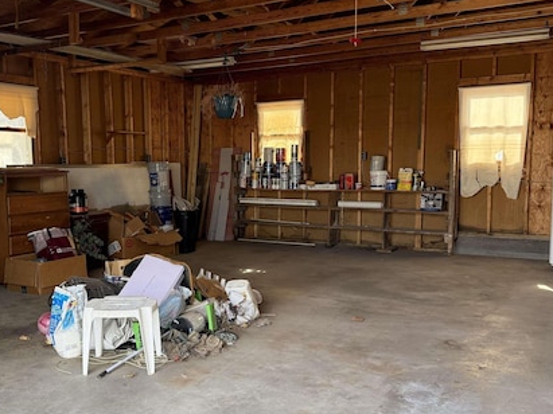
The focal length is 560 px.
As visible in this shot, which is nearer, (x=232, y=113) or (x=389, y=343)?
(x=389, y=343)

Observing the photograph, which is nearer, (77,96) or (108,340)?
(108,340)

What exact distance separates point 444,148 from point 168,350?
5.74m

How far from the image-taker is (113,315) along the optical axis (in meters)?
3.37

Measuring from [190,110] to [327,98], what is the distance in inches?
96.3

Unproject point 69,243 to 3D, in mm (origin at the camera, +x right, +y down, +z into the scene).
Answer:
(-2274, 405, 5933)

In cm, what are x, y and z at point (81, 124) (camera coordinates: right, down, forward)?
(-273, -116, 762)

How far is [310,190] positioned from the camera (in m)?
8.73

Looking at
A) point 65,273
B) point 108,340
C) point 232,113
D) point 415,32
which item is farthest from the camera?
point 232,113

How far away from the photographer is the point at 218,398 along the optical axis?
10.2 ft

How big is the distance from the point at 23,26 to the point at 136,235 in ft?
9.19

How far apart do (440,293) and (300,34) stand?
128 inches

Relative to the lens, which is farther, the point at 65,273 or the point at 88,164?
the point at 88,164

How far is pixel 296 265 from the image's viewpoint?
712cm

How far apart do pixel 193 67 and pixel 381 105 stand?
2876 millimetres

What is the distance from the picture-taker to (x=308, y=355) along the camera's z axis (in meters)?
3.83

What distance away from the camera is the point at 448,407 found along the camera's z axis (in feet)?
10.0

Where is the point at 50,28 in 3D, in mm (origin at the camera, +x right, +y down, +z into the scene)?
(-2510, -1980, 6040)

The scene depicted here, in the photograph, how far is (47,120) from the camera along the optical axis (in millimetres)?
7108

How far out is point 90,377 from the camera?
336cm

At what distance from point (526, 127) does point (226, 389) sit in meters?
6.17

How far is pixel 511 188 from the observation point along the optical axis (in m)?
7.89

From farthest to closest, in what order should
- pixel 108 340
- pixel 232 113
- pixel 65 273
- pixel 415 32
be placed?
pixel 232 113 > pixel 415 32 > pixel 65 273 > pixel 108 340
